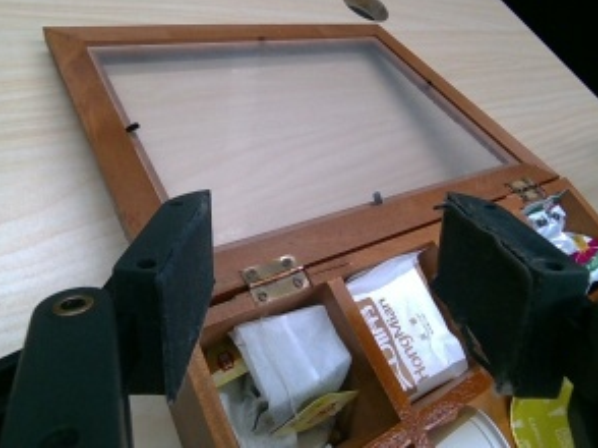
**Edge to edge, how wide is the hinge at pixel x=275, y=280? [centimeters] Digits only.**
1.4

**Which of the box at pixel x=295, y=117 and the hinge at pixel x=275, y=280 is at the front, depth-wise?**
hinge

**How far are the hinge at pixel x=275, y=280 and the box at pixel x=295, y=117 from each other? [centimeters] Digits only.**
15.8

